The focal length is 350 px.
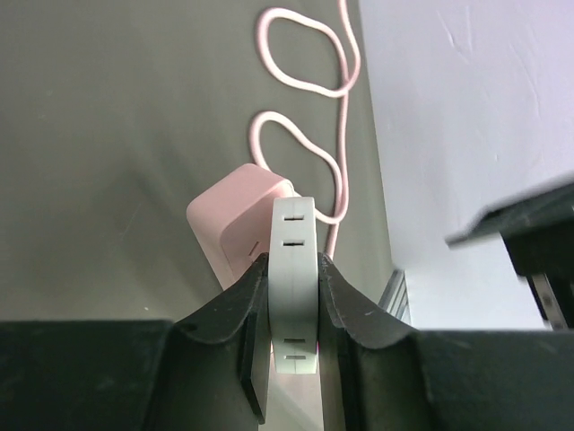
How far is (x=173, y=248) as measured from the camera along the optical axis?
205mm

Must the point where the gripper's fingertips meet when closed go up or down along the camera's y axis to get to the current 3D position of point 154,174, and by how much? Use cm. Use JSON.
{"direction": "up", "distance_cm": 4.2}

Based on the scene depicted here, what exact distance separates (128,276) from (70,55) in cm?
10.7

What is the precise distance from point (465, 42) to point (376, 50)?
0.413 feet

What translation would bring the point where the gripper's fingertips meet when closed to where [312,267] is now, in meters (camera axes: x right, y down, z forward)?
(0.006, -0.002, -0.032)

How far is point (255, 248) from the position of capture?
0.150 m

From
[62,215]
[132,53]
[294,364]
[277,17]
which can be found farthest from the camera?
[277,17]

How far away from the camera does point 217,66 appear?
23.6 centimetres

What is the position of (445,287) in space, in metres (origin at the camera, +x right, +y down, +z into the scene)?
(0.294, 0.137, 0.667)

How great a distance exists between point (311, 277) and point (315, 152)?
0.226m

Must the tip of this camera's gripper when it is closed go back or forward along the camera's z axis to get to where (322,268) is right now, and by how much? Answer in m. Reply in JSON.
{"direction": "back", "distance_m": 0.026}

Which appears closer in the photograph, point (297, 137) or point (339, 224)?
point (297, 137)

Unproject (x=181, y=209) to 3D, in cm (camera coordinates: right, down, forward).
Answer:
(-6.6, -0.4, 21.0)

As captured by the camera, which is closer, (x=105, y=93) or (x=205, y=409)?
(x=205, y=409)

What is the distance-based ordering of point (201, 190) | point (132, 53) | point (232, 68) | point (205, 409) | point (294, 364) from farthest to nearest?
point (232, 68)
point (201, 190)
point (132, 53)
point (294, 364)
point (205, 409)

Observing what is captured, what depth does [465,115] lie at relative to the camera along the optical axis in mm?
528

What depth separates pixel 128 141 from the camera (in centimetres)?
17.9

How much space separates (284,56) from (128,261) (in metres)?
0.224

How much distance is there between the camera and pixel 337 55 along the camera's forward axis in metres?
0.409

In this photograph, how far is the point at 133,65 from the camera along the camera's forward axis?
18.1 centimetres

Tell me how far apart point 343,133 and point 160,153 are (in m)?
0.261

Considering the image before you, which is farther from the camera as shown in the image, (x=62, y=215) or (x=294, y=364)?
(x=62, y=215)

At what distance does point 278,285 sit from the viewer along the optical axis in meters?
0.114

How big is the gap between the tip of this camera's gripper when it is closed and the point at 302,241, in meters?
0.027

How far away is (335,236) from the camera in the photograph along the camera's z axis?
1.305 ft

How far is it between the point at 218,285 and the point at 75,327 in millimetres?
208

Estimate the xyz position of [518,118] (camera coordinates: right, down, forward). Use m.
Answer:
(0.327, -0.140, 0.499)
